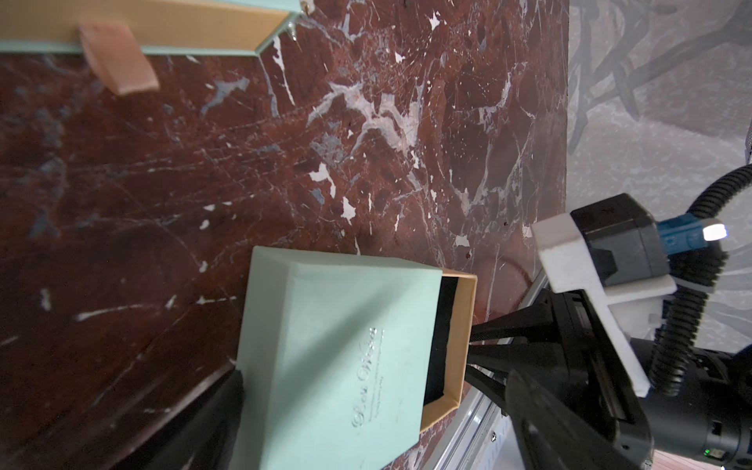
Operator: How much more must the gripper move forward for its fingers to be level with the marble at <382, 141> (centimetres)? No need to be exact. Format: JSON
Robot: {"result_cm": 10}
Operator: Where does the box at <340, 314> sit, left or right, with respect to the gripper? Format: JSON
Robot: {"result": "left"}
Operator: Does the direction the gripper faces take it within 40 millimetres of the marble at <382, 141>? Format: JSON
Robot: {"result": false}
